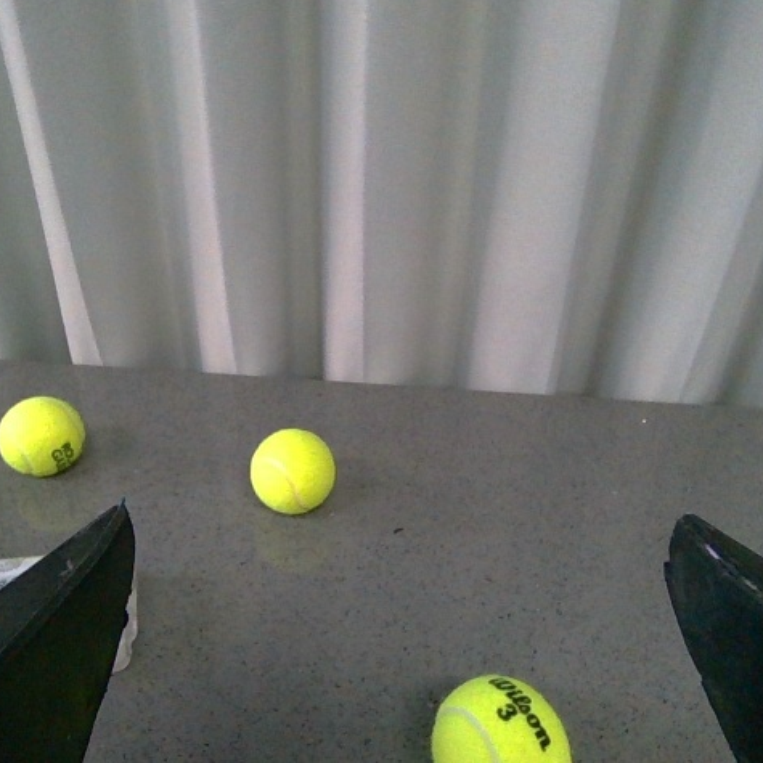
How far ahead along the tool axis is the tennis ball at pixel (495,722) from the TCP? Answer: Roughly 10.6 centimeters.
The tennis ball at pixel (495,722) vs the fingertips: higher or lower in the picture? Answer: In the picture, the tennis ball at pixel (495,722) appears lower than the fingertips.
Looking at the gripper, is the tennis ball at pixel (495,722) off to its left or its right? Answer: Right for the tennis ball at pixel (495,722).
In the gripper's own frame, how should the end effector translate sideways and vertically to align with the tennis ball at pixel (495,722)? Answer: Move 6.7 centimeters to the right and 22.1 centimeters down.
